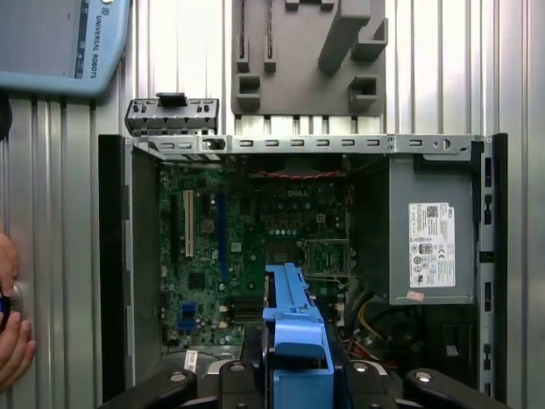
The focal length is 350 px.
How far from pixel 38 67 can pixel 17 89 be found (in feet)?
0.13

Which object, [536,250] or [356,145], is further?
[536,250]

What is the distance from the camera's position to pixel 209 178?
17.87 inches

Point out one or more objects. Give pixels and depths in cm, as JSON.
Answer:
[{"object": "motherboard", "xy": [254, 250], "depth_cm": 45.5}, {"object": "grey fixture", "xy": [306, 57], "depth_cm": 46.7}, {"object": "grey power supply box", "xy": [428, 242], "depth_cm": 31.7}]

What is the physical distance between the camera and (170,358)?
453 mm

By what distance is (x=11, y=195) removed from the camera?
0.47 metres

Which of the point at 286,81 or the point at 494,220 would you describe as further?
the point at 286,81

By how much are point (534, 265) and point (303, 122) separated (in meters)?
0.38

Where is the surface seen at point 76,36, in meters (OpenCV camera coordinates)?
(-0.250, -0.215, 0.441)

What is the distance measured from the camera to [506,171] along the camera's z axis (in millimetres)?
304

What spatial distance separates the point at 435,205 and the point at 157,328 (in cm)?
36.3

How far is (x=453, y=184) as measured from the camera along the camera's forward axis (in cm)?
31.8

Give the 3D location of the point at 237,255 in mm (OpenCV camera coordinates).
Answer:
(-45, 67, 454)

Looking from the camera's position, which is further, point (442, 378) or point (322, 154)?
point (322, 154)

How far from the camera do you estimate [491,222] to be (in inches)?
12.12

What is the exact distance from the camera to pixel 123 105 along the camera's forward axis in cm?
47.1

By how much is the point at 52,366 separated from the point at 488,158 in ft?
1.93

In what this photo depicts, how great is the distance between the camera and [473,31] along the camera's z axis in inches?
18.93
